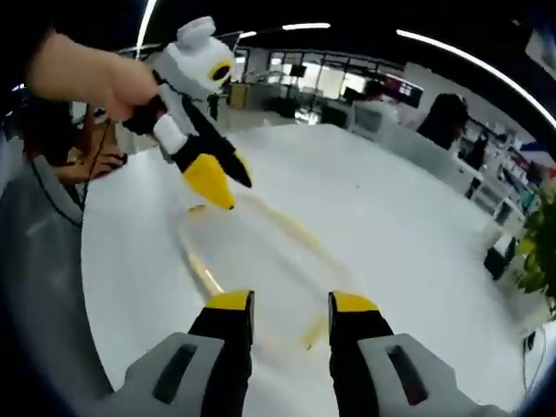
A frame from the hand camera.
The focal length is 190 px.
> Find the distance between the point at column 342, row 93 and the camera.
Around 4.53 m.
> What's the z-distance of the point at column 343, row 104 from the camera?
It's 4.11 m away.
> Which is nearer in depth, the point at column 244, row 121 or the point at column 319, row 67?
The point at column 244, row 121 is closest.
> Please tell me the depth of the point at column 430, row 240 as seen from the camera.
It's roughly 0.32 m from the lens.
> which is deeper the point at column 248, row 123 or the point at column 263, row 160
The point at column 248, row 123 is deeper.
